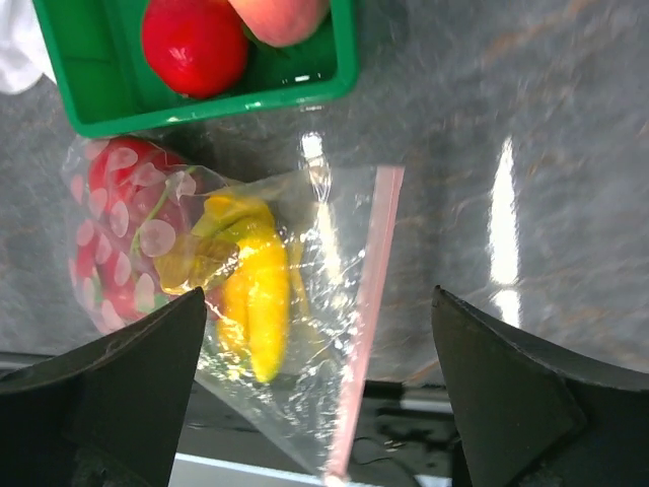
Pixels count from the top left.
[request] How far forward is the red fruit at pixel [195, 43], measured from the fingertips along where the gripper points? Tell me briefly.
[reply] Around 190 millimeters forward.
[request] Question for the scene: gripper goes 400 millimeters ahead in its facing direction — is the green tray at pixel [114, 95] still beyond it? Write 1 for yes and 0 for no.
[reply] 0
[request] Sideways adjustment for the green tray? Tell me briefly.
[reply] 185 millimeters to the left, approximately.
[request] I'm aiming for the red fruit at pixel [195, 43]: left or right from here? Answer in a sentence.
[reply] For the red fruit at pixel [195, 43], it's left.
